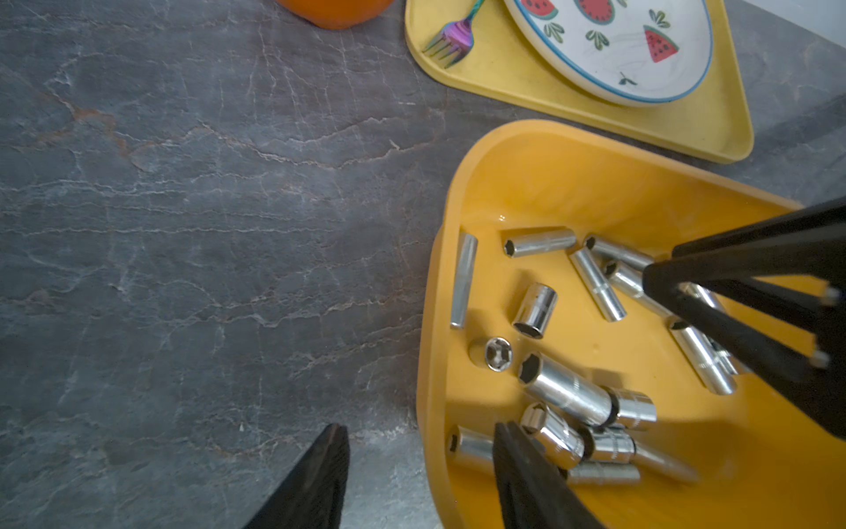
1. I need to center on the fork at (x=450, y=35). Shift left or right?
right
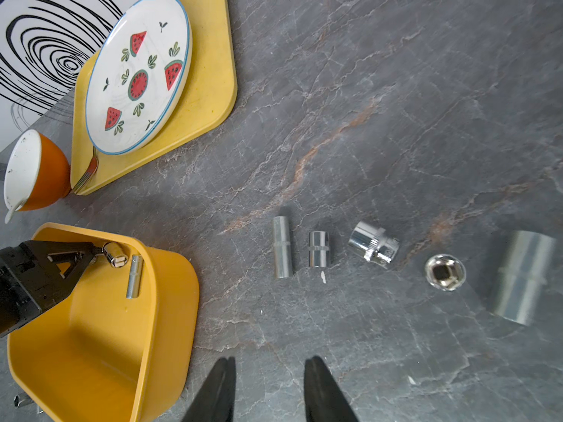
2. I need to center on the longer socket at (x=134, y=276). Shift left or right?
left
